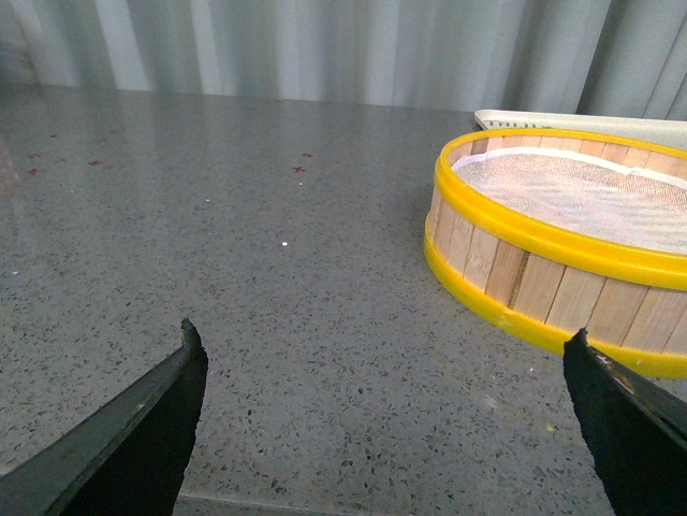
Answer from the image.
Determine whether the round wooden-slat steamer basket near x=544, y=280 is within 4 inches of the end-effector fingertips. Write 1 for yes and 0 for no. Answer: 0
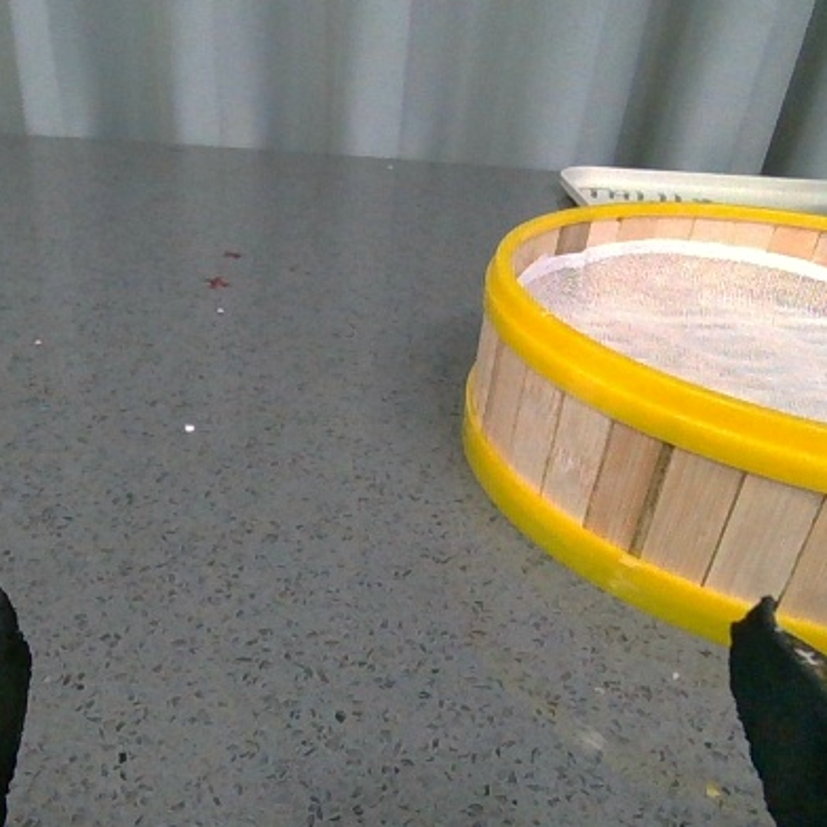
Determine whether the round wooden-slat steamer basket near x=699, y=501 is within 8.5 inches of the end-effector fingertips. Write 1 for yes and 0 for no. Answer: 1
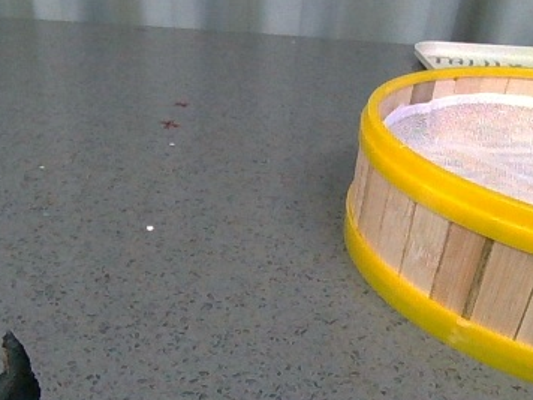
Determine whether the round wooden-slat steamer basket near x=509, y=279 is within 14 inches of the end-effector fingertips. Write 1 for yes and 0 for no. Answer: 1
